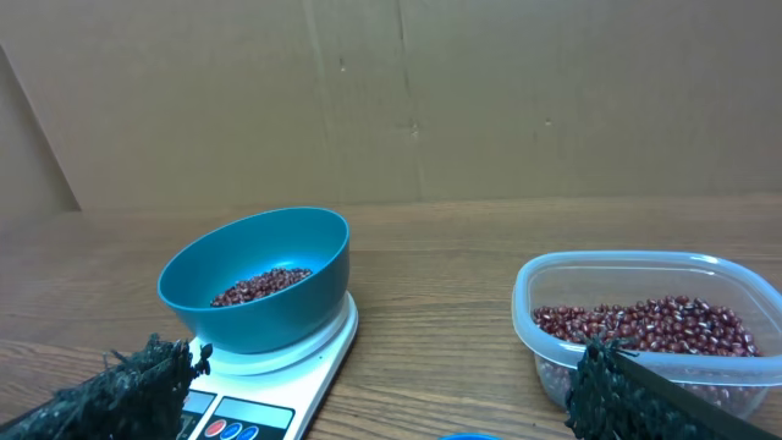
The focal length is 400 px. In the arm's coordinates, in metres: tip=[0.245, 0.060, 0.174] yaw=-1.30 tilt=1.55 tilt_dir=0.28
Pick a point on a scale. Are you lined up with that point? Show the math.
Scale: pixel (253, 402)
Where the gripper would land, going straight down: below the image
Gap right in the image ≈ -0.130 m
Gap up in the image ≈ 0.140 m
Image right, in the arm's axes = (cos(yaw), sin(yaw)) = (cos(-1.30), sin(-1.30)) = (0.267, -0.964)
Image up, in the arm's axes = (-sin(yaw), cos(yaw)) = (0.964, 0.267)
Move = gap right * image right + gap up * image up = -0.130 * (0.267, -0.964) + 0.140 * (0.964, 0.267) = (0.100, 0.163) m
New position = tip + move = (0.245, 0.060) + (0.100, 0.163) = (0.345, 0.223) m
Distance to move = sqrt(0.100^2 + 0.163^2) = 0.191 m
Lined up (within 0.02 m)? 0.191 >= 0.02, so no
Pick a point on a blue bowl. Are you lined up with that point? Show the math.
Blue bowl: pixel (295, 237)
Where the gripper would land, going straight down: below the image
Gap right in the image ≈ -0.121 m
Gap up in the image ≈ 0.308 m
Image right, in the arm's axes = (cos(yaw), sin(yaw)) = (cos(-1.30), sin(-1.30)) = (0.267, -0.964)
Image up, in the arm's axes = (-sin(yaw), cos(yaw)) = (0.964, 0.267)
Move = gap right * image right + gap up * image up = -0.121 * (0.267, -0.964) + 0.308 * (0.964, 0.267) = (0.265, 0.199) m
New position = tip + move = (0.245, 0.060) + (0.265, 0.199) = (0.510, 0.259) m
Distance to move = sqrt(0.265^2 + 0.199^2) = 0.331 m
Lined up (within 0.02 m)? 0.331 >= 0.02, so no
